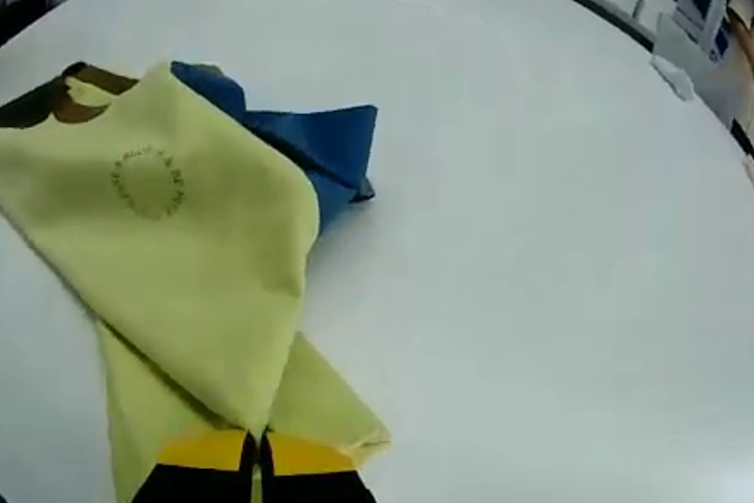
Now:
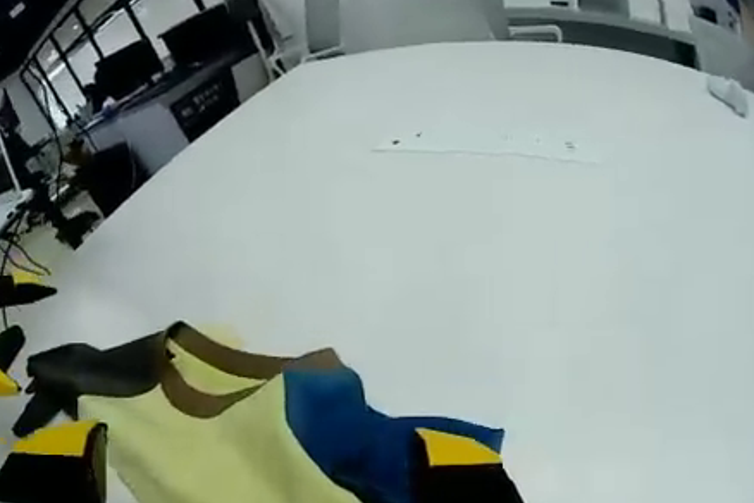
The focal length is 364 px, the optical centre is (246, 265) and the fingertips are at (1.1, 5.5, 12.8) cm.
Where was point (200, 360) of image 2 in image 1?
[95, 87]
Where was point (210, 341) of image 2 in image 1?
[107, 73]
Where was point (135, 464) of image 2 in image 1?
[14, 162]
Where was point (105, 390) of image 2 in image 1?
[0, 125]
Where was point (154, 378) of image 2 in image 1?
[47, 109]
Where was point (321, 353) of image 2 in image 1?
[208, 67]
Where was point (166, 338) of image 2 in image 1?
[64, 77]
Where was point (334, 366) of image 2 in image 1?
[220, 76]
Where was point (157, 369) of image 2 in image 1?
[52, 101]
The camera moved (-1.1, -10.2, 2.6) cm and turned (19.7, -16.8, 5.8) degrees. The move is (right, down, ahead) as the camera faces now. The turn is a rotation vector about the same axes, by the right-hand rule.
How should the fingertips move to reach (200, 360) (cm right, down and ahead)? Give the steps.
Match in image 1: (95, 87)
Lens distortion: too large to triangulate
Estimated depth: about 25.3 cm
Right of the camera: about -3.3 cm
Down from the camera: about 6.8 cm
From the fingertips = (right, down, depth) - fingertips = (-3.3, 6.8, 25.3) - (1.1, 5.5, 12.8) = (-4.4, 1.3, 12.5) cm
Would the fingertips close on that exact spot? no
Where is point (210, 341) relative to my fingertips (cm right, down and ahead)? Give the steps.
Match in image 1: (107, 73)
Lens distortion: too large to triangulate
Estimated depth: about 26.1 cm
Right of the camera: about -2.6 cm
Down from the camera: about 5.6 cm
From the fingertips = (right, down, depth) - fingertips = (-2.6, 5.6, 26.1) - (1.1, 5.5, 12.8) = (-3.7, 0.1, 13.3) cm
Would the fingertips close on that exact spot? no
